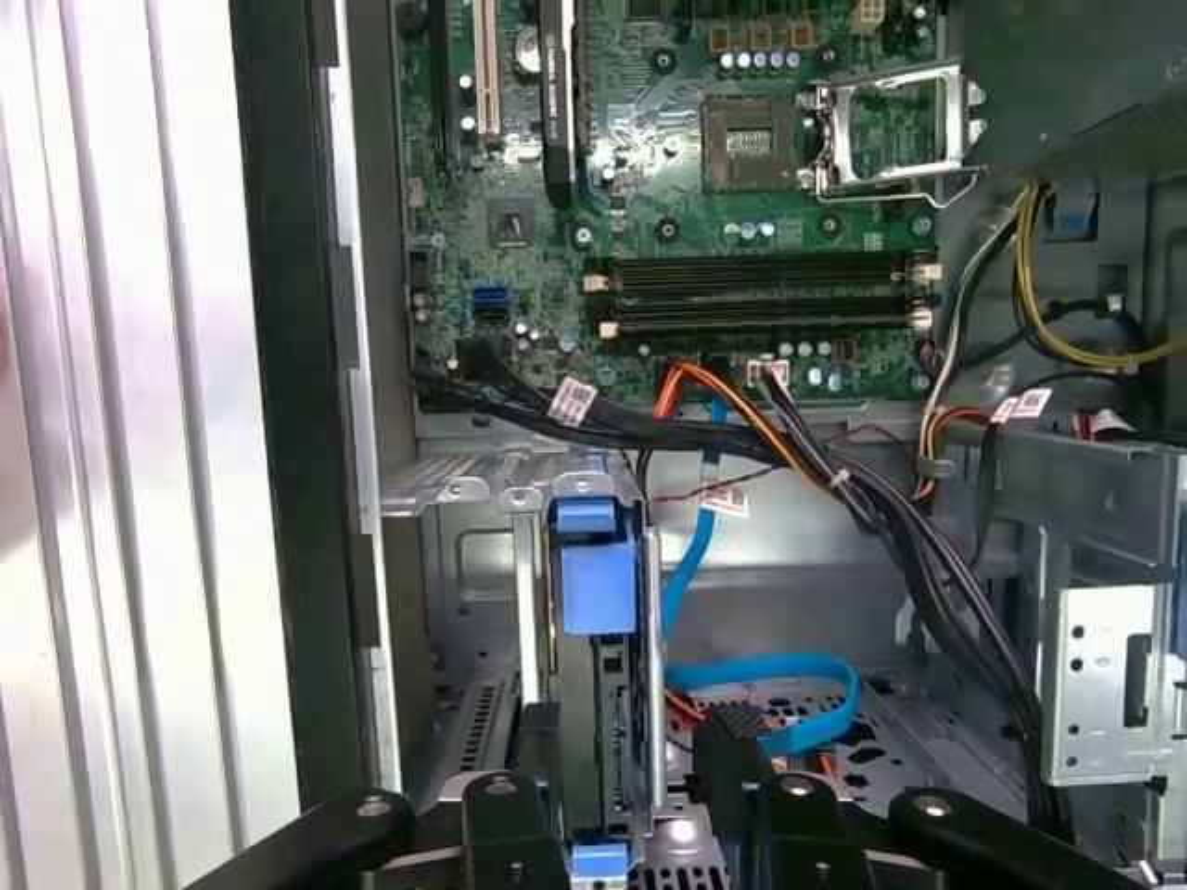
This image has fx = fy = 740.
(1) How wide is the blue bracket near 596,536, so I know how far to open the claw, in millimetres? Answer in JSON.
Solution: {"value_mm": 22}
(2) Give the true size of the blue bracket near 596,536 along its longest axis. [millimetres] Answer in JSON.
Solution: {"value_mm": 40}
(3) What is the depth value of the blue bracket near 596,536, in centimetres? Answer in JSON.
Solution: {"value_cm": 21.6}
